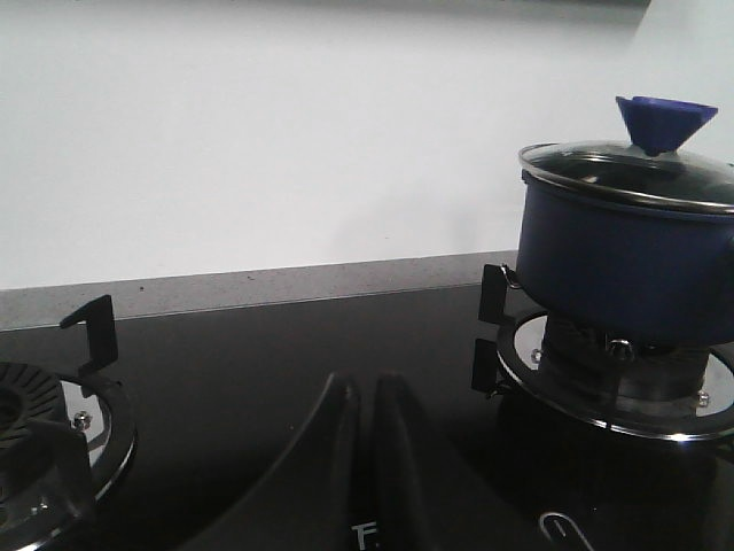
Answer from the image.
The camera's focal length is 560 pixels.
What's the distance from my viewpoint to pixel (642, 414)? 354 mm, roughly.
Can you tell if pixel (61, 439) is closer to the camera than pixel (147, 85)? Yes
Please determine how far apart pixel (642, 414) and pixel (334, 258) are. That's roughly 347 mm.
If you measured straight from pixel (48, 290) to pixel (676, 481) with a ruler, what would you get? Around 514 mm, point to point.
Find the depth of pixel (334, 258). 616 mm.
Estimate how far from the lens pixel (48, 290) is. 522 mm, roughly.
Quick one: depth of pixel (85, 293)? It's 520 mm away.
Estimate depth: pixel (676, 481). 314 mm, roughly.
